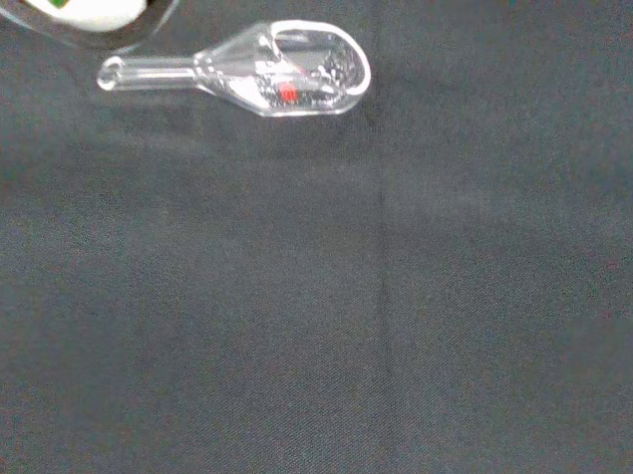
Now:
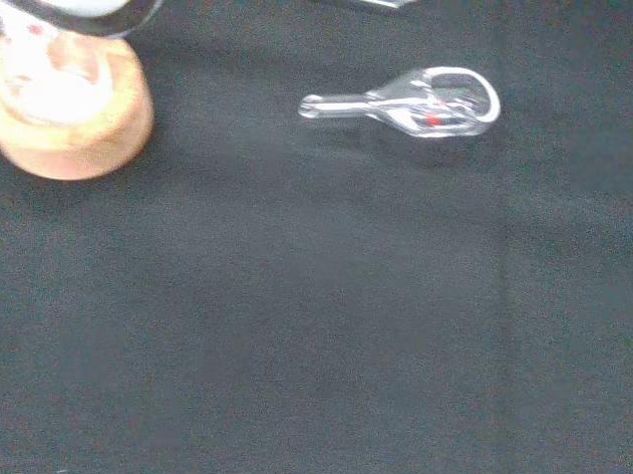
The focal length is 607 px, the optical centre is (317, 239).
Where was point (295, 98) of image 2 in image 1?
[92, 61]
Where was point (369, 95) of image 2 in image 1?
[197, 58]
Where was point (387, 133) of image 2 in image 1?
[227, 114]
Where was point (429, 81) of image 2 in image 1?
[279, 40]
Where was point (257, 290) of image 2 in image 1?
[22, 345]
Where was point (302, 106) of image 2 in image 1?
[101, 73]
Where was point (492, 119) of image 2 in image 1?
[364, 91]
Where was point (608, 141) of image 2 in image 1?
[506, 120]
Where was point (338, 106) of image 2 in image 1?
[152, 72]
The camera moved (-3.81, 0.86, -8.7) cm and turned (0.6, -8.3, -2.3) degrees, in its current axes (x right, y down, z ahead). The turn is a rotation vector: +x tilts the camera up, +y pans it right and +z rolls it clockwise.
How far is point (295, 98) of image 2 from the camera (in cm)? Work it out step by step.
In image 1: (92, 61)
Lens distortion: small
Without the rotation = (92, 61) rotated by (-0.6, 8.3, 2.3) degrees = (195, 68)
Parallax in x = 195 - 295 = -100 px
Pixels from centre = 195 - 317 = -122 px
Depth = (focal length * move right - pixels from centre * move ahead) / parallax = (607 * (-3.81) - (-122) * (-8.7)) / (-100) = (-2312.67 - 1061.4) / (-100) = -3374.07 / (-100) = 33.7 cm
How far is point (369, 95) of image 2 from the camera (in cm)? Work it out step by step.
In image 1: (197, 58)
Lens distortion: small
Without the rotation = (197, 58) rotated by (-0.6, 8.3, 2.3) degrees = (294, 65)
Parallax in x = 294 - 369 = -75 px
Pixels from centre = 294 - 317 = -23 px
Depth = (focal length * move right - pixels from centre * move ahead) / parallax = (607 * (-3.81) - (-23) * (-8.7)) / (-75) = (-2312.67 - 200.1) / (-75) = -2512.77 / (-75) = 33.5 cm
